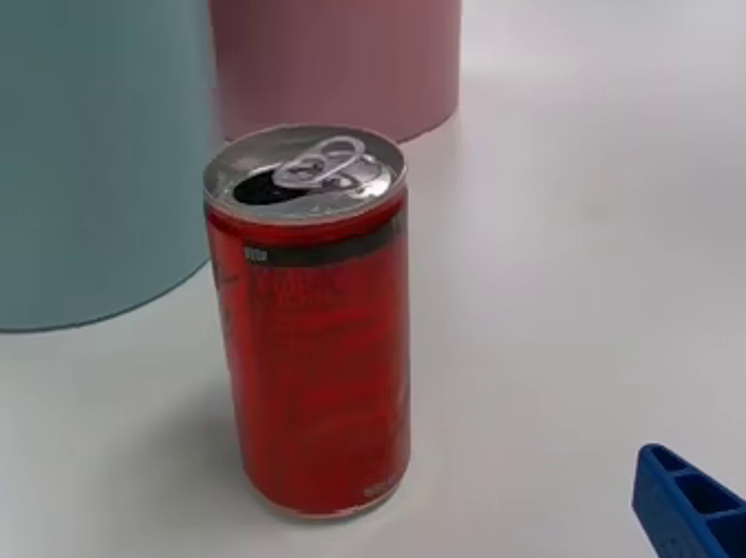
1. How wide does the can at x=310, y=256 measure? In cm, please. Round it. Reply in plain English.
Edge to edge, the can at x=310, y=256 spans 5 cm.
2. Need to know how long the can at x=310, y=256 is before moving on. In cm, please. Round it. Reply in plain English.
The physical length of the can at x=310, y=256 comes to roughly 11 cm.
